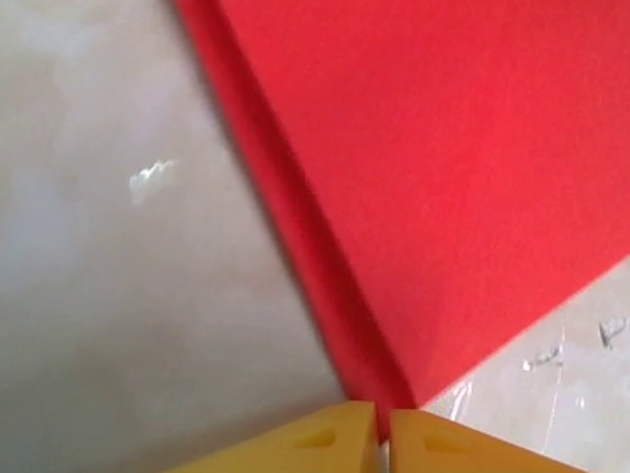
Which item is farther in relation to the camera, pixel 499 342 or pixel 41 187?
pixel 499 342

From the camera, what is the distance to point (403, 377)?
0.100 meters

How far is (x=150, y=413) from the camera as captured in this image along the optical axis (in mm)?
86

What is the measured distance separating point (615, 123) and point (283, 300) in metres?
0.072

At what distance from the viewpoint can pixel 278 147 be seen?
0.092 meters

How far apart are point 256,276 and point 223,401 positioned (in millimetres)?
17

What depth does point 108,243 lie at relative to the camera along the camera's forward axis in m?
0.084

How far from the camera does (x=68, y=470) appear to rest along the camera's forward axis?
83 mm

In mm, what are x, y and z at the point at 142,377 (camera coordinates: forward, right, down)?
(86, -21, 18)

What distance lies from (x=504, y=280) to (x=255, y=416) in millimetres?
46

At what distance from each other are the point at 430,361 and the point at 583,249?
3.7cm

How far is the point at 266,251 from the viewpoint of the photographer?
0.302 ft

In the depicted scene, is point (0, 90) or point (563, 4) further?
point (563, 4)

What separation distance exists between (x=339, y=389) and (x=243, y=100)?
1.70 inches

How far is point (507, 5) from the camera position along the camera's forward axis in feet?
0.353

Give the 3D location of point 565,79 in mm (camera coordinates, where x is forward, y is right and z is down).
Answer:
(113, 44, -28)

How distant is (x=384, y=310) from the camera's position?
99mm

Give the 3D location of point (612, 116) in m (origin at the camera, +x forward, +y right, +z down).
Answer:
(0.118, 0.055, -0.022)

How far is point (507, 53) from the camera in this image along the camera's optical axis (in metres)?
0.107

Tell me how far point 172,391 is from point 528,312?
5.9 centimetres
